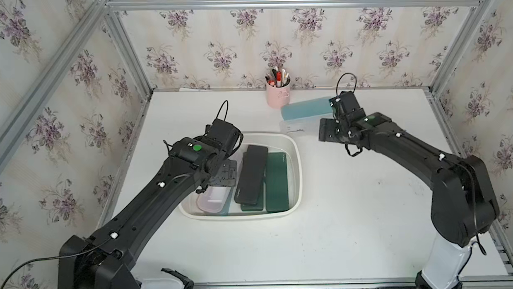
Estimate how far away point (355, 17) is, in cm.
104.9
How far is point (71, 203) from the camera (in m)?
0.82
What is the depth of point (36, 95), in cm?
67.3
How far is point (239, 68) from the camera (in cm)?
118.9
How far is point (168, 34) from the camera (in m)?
1.07
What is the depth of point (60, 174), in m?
0.79
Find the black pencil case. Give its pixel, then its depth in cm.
(251, 176), 92.8 cm
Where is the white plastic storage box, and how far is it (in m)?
(269, 170), 0.974 m
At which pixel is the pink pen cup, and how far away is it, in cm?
(277, 97), 111.6 cm
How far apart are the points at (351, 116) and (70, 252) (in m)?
0.58
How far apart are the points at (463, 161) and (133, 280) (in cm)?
54.4
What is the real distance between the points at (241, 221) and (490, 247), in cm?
71.1
